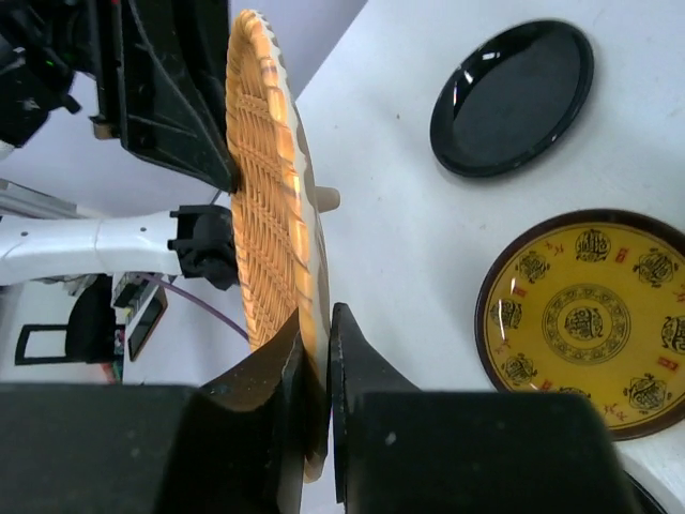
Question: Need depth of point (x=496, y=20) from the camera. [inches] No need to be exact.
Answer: 17 inches.

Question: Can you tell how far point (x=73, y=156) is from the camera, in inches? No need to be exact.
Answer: 26 inches.

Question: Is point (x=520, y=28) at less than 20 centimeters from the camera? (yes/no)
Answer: No.

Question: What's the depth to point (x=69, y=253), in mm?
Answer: 452 millimeters.

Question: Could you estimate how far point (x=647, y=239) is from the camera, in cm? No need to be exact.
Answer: 26 centimeters.

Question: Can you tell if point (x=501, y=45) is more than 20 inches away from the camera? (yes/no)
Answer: No.

